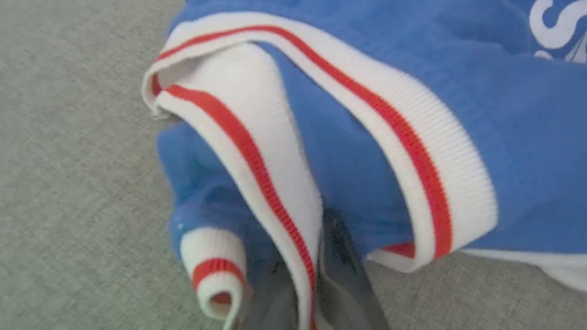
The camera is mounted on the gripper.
pixel 155,126 camera depth = 137 mm
pixel 33,11 → pixel 155,126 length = 108 mm
lens-to-pixel 411,286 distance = 103 mm
distance from camera to pixel 550,182 = 71 mm
pixel 192,236 camera range = 89 mm
camera distance difference pixel 33,11 vs pixel 157,234 = 71 mm
pixel 338,70 z distance from camera = 82 mm
